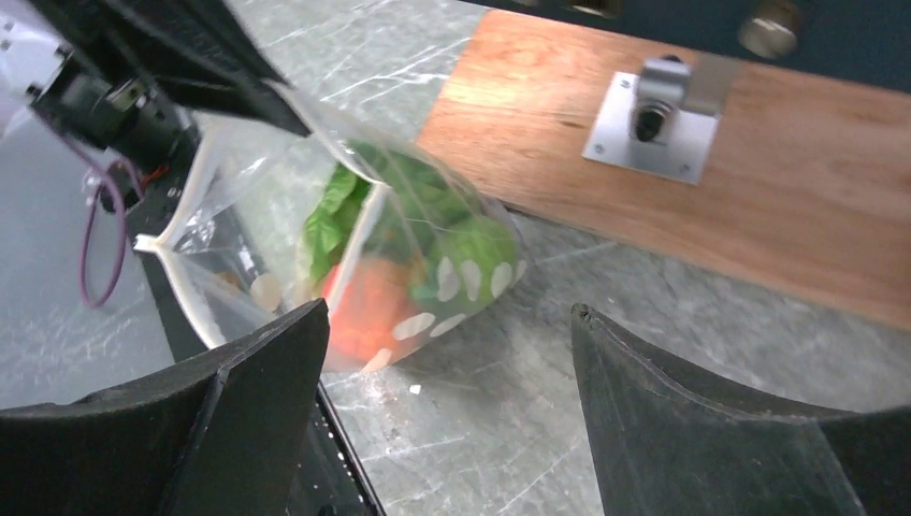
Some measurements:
1. Along the direction of approach, how far does the wooden board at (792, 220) lie ahead of the tips (cm)? Round it. Don't use digits.
seventeen centimetres
2. left or right of the jaws: the wooden board
right
